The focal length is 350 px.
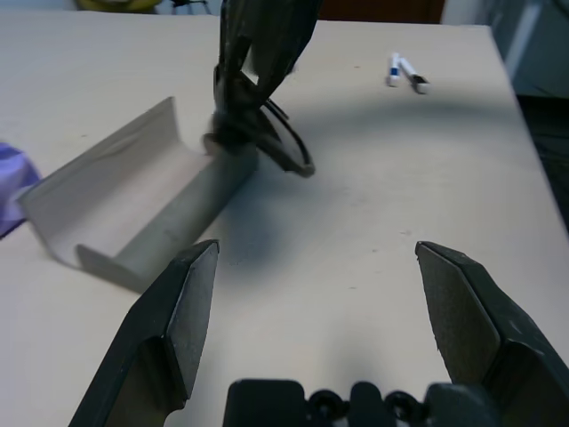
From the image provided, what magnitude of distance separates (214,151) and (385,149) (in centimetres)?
15.2

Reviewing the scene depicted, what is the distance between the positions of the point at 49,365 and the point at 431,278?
0.618 ft

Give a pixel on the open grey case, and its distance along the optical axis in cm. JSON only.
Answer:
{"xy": [132, 208], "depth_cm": 26.0}

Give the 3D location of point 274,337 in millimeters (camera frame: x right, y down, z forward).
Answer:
(-5, 65, 182)

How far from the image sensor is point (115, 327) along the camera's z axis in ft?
0.63

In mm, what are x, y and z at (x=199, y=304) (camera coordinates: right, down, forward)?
(-24, 26, 99)

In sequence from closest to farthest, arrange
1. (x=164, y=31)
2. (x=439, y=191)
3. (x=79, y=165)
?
(x=79, y=165) → (x=439, y=191) → (x=164, y=31)

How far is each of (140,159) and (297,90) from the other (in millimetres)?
226

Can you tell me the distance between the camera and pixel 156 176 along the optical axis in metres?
0.28

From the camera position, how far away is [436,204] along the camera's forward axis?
25.6 centimetres

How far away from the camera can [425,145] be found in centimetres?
31.7

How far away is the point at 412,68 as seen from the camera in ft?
1.52

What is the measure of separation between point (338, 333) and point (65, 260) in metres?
0.18

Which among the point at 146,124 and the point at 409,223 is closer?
the point at 409,223

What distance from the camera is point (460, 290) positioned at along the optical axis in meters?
0.09

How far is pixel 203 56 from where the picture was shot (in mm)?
545

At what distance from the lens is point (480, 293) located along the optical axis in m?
0.08

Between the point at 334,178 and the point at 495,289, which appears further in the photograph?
the point at 334,178
